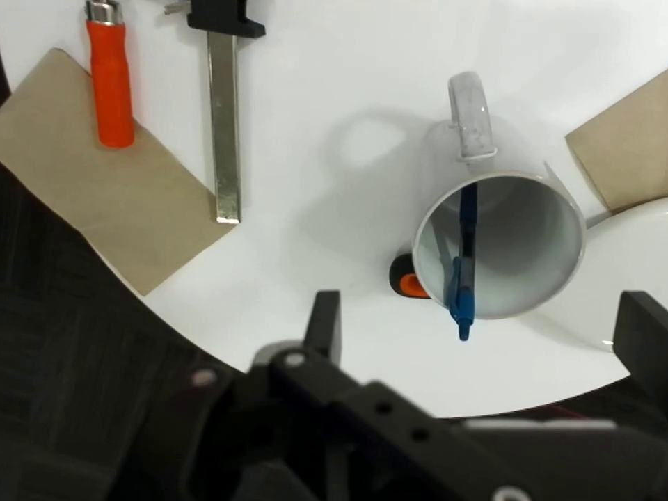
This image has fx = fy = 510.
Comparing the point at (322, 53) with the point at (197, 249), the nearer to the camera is the point at (322, 53).
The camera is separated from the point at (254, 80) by 34.9 cm.
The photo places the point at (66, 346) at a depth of 149.9 cm.
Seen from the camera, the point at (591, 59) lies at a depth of 32.0 cm.
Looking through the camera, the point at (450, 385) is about 47.5 cm away.
